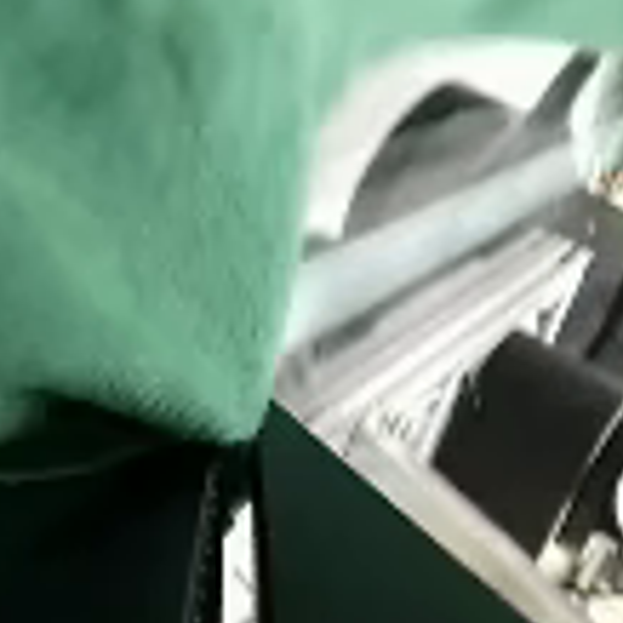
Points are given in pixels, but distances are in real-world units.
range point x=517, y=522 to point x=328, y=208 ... 310mm
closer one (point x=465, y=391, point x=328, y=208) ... Point x=328, y=208
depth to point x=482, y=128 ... 557mm
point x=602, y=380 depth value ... 724mm
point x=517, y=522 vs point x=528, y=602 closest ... Point x=528, y=602
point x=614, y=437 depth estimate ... 694mm
